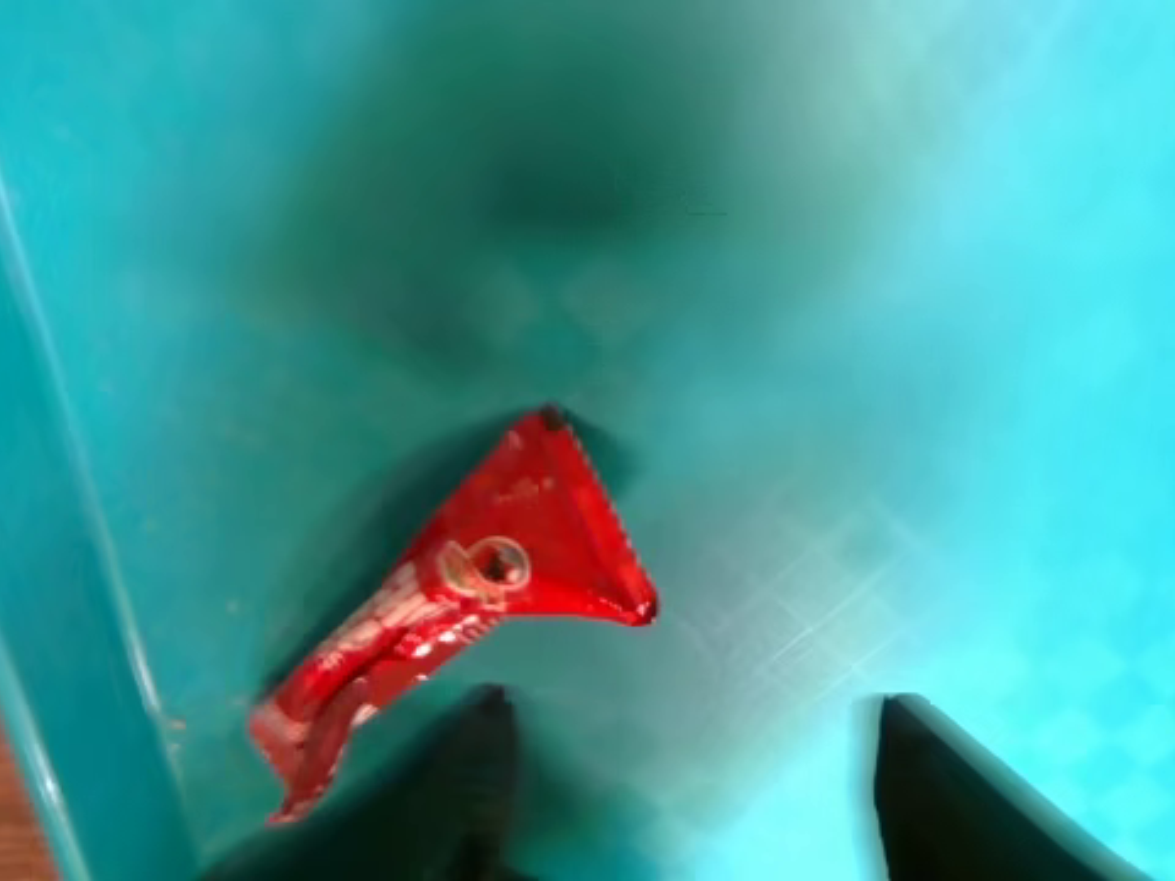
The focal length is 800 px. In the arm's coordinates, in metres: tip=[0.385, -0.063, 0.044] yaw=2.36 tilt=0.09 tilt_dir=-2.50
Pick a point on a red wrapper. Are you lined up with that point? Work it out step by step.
Red wrapper: pixel (517, 551)
Going straight down, the gripper lands at: (689, 537)
Gap right in the picture ≈ -0.026 m
Gap up in the picture ≈ 0.006 m
Picture right, in the arm's axes = (cos(yaw), sin(yaw)) = (cos(2.36), sin(2.36)) = (-0.710, 0.704)
Picture up, in the arm's axes = (-sin(yaw), cos(yaw)) = (-0.704, -0.710)
Move = gap right × picture right + gap up × picture up = -0.026 × (-0.710, 0.704) + 0.006 × (-0.704, -0.710) = (0.014, -0.023) m
Goal = tip + move = (0.385, -0.063) + (0.014, -0.023) = (0.399, -0.086) m
Length of the move = √(0.014² + (-0.023)²) = 0.027 m
Lined up (within 0.02 m)? 0.027 ≥ 0.02, so no
